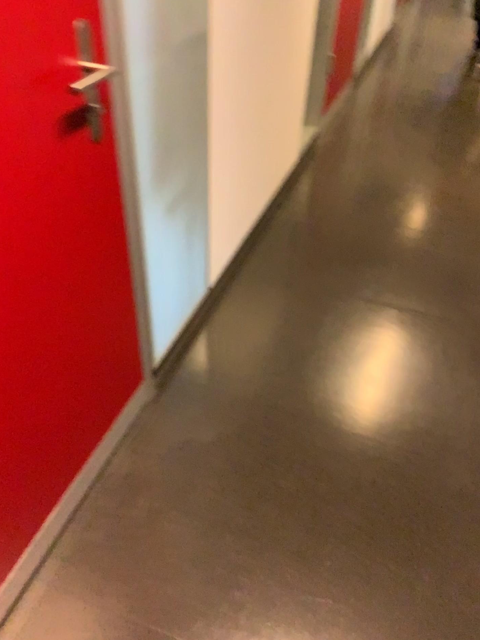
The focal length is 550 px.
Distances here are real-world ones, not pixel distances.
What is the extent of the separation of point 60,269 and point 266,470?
34.0 inches

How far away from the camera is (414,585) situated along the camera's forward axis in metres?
1.38

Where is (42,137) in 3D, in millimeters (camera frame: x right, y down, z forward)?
(-354, -328, 973)

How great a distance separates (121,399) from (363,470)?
0.75 m

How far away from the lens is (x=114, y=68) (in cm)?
115

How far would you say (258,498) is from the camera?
1550 mm

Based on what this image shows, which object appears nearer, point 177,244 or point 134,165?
point 134,165

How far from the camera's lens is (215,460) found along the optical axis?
1642mm

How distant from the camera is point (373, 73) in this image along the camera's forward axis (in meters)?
4.57

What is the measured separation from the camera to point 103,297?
1358 mm

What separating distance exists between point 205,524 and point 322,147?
256 centimetres

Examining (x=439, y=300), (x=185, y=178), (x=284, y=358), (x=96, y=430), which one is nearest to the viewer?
(x=96, y=430)

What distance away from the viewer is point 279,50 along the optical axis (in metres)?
2.24

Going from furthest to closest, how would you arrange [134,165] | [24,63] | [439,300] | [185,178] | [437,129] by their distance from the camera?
1. [437,129]
2. [439,300]
3. [185,178]
4. [134,165]
5. [24,63]

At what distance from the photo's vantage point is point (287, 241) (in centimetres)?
255

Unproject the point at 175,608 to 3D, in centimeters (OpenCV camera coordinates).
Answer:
(-16, 69, 132)

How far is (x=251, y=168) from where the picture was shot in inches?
89.9

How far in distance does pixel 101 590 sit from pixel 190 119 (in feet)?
4.21

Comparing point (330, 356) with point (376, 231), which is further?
point (376, 231)

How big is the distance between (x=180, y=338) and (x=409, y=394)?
2.70 feet

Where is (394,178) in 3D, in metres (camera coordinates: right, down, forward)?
(0.88, -0.81, 3.09)

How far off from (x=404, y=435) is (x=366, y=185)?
1.69 metres

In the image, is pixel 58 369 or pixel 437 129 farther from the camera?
pixel 437 129
